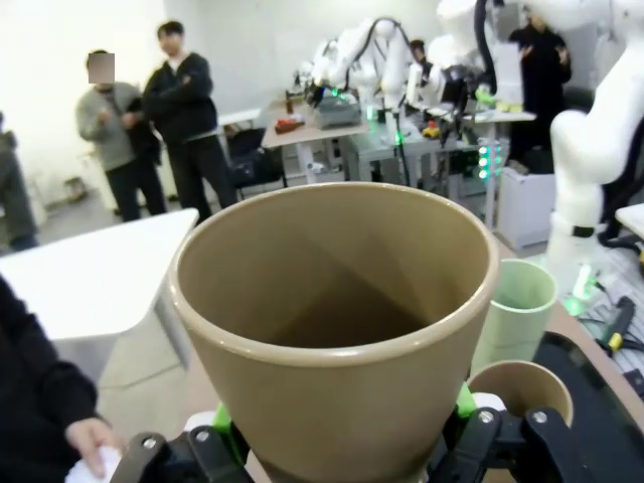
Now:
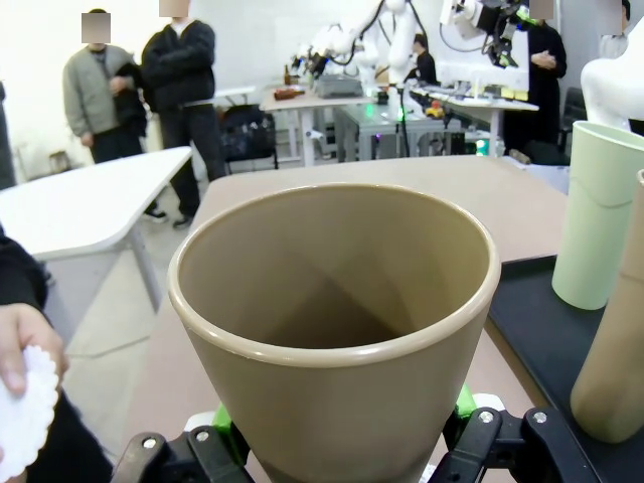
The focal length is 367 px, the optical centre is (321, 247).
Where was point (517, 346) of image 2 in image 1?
hidden
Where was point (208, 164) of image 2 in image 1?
[219, 193]
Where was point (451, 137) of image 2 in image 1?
[449, 157]
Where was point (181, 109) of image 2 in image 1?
[185, 144]
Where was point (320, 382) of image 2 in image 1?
on the gripper
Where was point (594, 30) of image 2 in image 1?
[590, 26]
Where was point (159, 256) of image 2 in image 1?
hidden
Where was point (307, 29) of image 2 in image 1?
[308, 41]
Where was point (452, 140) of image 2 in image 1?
[450, 160]
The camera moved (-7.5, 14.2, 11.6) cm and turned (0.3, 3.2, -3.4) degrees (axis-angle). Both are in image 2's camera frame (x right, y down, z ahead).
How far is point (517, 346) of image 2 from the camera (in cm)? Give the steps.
Same point in image 1: hidden, so can't triangulate
Depth ≈ 24.0 cm
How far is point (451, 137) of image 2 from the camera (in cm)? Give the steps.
Same point in image 1: (449, 157)
Lens distortion: too large to triangulate
Depth ≈ 191.6 cm
